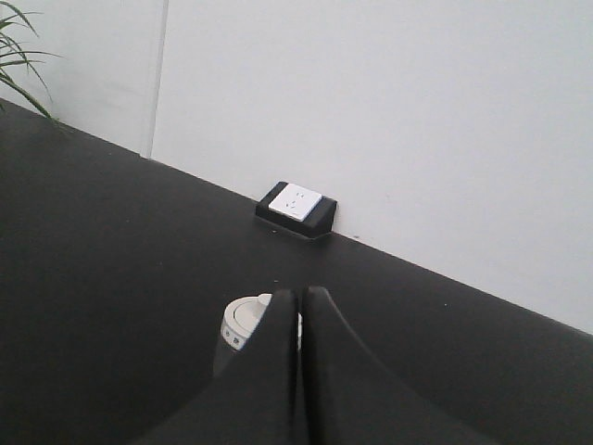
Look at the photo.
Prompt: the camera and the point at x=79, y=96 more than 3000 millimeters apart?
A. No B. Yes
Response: A

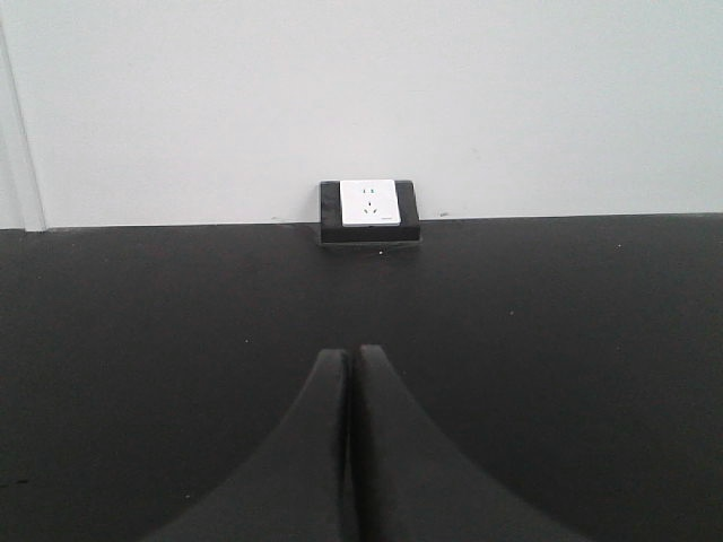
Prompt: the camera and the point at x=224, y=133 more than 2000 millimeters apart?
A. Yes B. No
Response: B

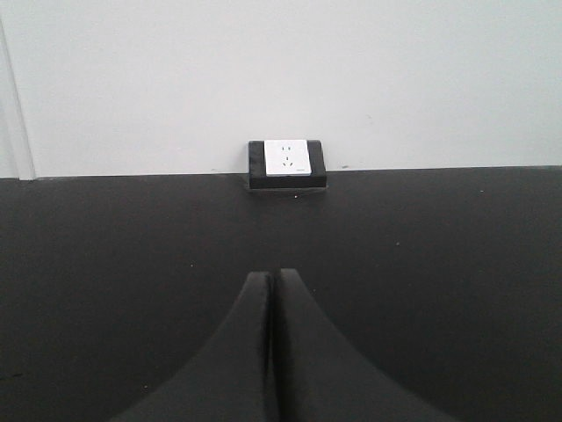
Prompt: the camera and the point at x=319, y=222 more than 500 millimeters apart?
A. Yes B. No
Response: A

